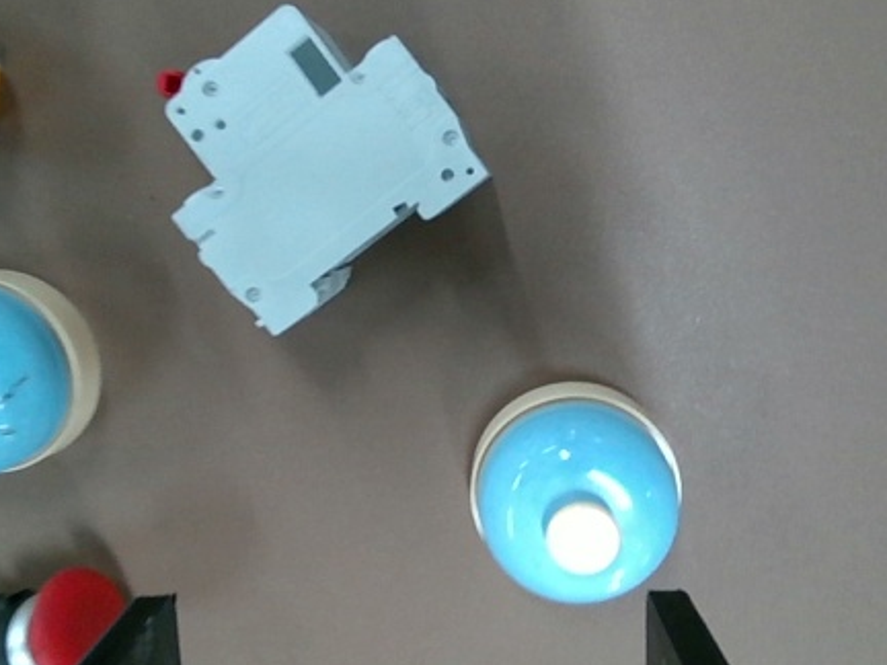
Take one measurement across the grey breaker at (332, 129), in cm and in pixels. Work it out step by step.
True span ≈ 7.6 cm
Opposite edges: (189, 239), (417, 64)
Span in the image = √((417 − 189)² + (239 − 64)²) = 287 px
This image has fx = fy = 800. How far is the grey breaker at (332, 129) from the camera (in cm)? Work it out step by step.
Depth = focal length × true span / span in the image = 800 × 7.6 / 287 = 21.2 cm
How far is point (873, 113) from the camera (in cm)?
22.7
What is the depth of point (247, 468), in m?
0.26
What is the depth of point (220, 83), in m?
0.20
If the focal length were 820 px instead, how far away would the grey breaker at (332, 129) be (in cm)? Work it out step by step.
Depth = focal length × true span / span in the image = 820 × 7.6 / 287 = 21.7 cm
